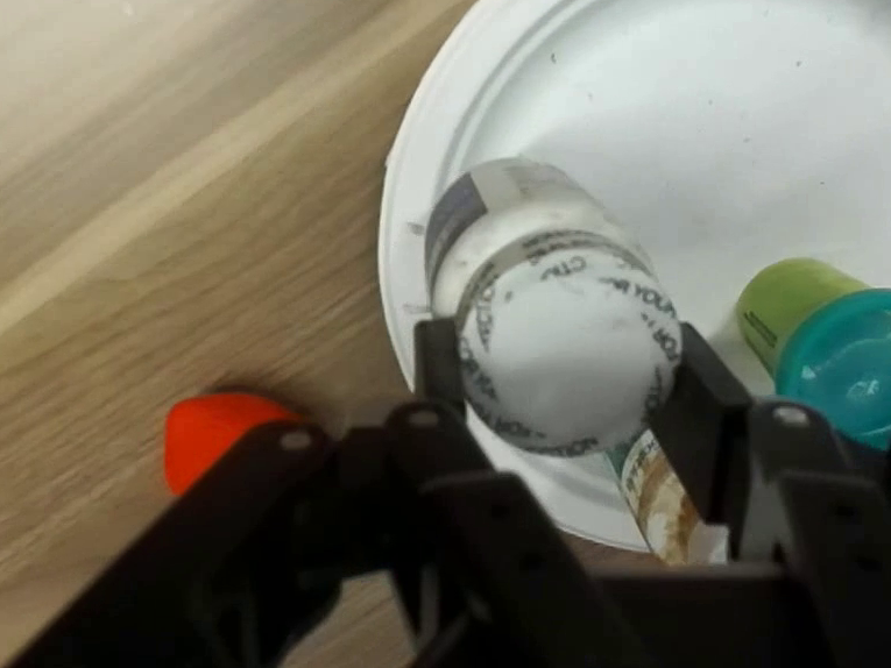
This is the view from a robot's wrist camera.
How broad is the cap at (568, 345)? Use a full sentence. For the cap at (568, 345), the width is 3.9 cm.
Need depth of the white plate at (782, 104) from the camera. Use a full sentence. The depth of the white plate at (782, 104) is 26.5 cm.
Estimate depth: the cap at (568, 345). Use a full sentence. From the viewpoint of this photo, the cap at (568, 345) is 15.0 cm away.
